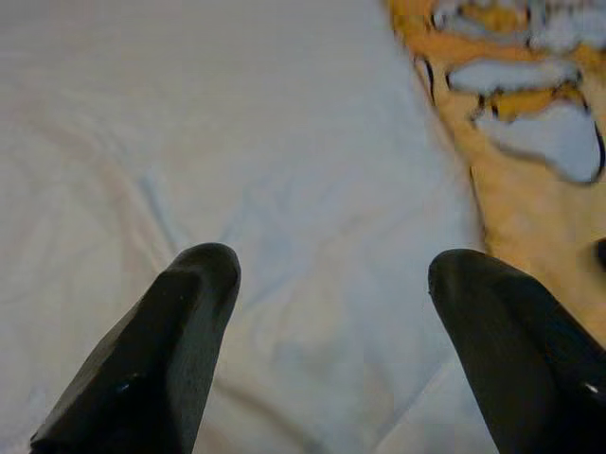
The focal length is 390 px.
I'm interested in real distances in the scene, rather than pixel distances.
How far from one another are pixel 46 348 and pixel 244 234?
0.512ft

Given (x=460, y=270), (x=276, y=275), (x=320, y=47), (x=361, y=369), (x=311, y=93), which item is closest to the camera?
(x=460, y=270)

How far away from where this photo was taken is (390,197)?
33.2cm

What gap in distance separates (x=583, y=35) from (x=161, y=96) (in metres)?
0.55

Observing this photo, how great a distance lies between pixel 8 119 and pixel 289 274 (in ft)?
1.38

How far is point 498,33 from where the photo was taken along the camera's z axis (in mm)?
522

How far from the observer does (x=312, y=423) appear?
22.7cm

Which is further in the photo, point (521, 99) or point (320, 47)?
point (320, 47)

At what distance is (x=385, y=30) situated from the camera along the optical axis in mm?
578

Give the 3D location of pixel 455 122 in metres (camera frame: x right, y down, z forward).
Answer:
(0.150, -0.109, 0.392)

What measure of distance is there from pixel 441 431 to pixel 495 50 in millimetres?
461

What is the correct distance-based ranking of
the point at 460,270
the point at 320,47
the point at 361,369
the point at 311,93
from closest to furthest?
the point at 460,270 → the point at 361,369 → the point at 311,93 → the point at 320,47

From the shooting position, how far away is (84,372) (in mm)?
61

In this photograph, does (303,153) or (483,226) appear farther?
(303,153)

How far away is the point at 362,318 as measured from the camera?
0.851 feet

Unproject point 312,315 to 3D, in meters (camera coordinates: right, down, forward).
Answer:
(0.003, 0.059, 0.261)

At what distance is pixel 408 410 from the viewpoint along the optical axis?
0.23 m

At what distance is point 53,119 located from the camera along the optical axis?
1.482ft

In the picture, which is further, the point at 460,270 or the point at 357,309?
the point at 357,309

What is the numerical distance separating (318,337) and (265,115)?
0.909 ft

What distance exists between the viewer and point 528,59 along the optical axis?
0.46 metres

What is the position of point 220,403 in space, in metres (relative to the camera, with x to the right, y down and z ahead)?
(-0.053, 0.105, 0.231)

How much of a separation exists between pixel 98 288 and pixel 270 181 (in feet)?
0.54
